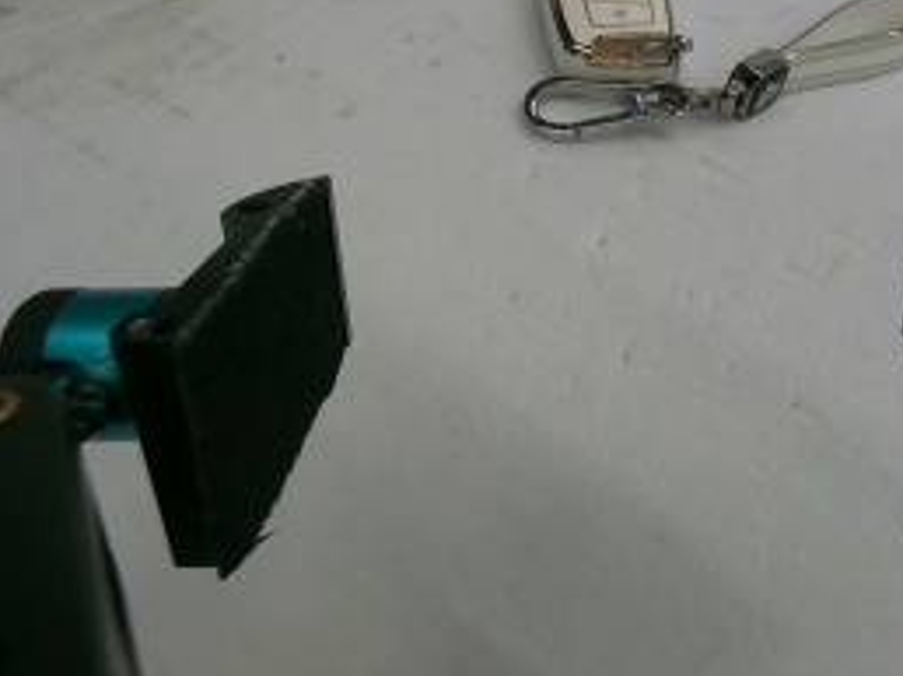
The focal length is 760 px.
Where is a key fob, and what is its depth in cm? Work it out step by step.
Location: (607, 1)
Opposite edges: (544, 8), (670, 8)
Size in pixels = 670 - 544 = 126 px
Real size ≈ 3.8 cm
Depth = focal length * real size / size in pixels = 760 * 3.8 / 126 = 22.9 cm
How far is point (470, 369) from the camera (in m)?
0.160
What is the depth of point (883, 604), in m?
0.137
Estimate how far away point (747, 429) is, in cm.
15.7
